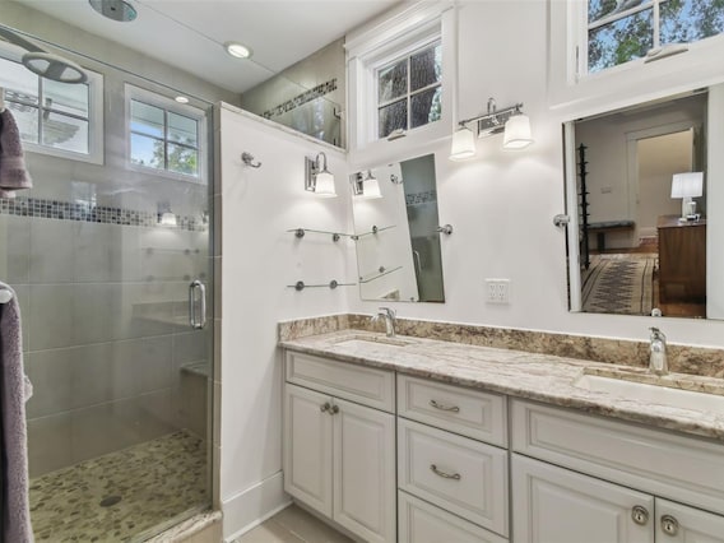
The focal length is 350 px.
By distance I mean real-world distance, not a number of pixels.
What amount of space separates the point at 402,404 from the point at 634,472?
0.77 m

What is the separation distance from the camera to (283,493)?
1940mm

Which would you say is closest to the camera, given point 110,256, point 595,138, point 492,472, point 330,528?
point 492,472

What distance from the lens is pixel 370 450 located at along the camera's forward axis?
1545 mm

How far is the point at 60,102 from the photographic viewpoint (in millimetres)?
1892

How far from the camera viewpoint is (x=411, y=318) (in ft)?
6.92

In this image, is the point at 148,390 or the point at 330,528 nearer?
the point at 330,528

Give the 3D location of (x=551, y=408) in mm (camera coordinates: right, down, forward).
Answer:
(606, 438, 1101)

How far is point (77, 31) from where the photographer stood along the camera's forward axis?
2.12 metres

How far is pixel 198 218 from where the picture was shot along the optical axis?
2033mm

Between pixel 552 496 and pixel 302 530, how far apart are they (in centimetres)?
127

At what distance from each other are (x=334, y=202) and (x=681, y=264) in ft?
5.93

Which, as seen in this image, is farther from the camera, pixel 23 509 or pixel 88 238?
pixel 88 238

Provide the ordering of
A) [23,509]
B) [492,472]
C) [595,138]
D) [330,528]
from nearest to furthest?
[23,509] < [492,472] < [595,138] < [330,528]

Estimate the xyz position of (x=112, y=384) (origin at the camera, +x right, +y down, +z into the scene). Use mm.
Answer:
(-1535, 696, 2157)

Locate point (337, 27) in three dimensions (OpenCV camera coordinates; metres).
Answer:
(-0.17, -1.67, 2.38)

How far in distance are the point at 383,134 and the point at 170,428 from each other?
7.70ft

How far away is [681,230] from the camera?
1324 millimetres

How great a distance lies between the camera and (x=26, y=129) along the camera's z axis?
183 centimetres

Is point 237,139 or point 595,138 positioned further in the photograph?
point 237,139

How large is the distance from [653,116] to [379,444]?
5.80 ft

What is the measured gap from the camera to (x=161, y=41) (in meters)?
2.42

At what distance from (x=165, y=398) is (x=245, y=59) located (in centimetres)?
247
